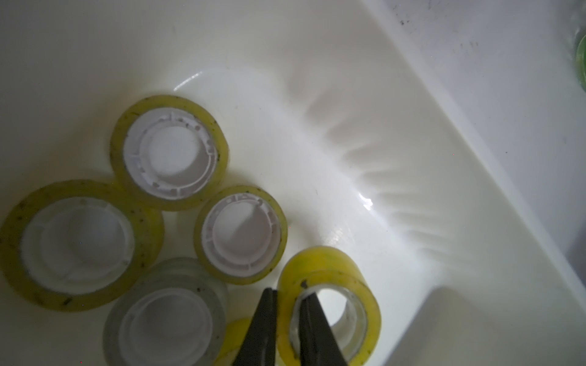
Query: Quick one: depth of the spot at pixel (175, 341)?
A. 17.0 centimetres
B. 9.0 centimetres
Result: B.
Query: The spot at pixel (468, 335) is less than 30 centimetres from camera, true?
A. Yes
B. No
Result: A.
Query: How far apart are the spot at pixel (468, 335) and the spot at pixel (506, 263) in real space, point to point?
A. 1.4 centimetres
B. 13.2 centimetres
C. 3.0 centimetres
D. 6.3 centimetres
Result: D.
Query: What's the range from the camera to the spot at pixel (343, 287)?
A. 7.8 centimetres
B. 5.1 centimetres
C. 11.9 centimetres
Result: A.
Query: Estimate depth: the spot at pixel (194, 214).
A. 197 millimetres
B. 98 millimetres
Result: B.
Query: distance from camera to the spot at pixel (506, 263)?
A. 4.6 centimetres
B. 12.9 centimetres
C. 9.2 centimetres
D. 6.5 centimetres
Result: C.
